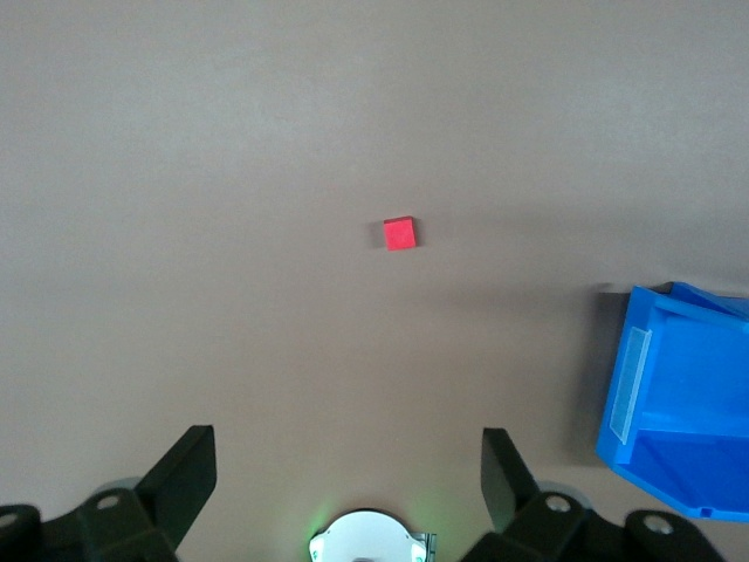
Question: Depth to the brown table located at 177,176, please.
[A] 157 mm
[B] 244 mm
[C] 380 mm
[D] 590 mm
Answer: D

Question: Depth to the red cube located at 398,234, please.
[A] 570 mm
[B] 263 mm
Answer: A

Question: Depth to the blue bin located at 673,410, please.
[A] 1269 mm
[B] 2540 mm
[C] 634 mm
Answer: C

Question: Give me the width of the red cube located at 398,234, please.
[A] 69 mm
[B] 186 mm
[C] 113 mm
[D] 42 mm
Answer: D

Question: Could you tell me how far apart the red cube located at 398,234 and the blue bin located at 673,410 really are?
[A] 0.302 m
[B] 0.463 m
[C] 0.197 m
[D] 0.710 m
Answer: B

